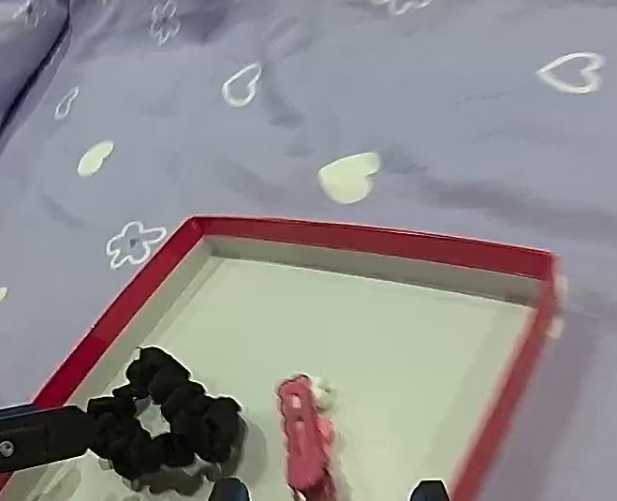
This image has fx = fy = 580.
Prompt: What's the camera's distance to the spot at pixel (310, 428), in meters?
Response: 0.206 m

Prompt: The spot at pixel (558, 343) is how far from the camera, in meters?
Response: 0.203 m

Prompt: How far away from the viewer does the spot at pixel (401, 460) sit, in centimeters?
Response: 19.5 cm

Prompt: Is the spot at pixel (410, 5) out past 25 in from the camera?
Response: No

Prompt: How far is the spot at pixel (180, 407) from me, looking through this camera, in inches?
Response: 9.0 in

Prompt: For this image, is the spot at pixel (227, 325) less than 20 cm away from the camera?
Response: No

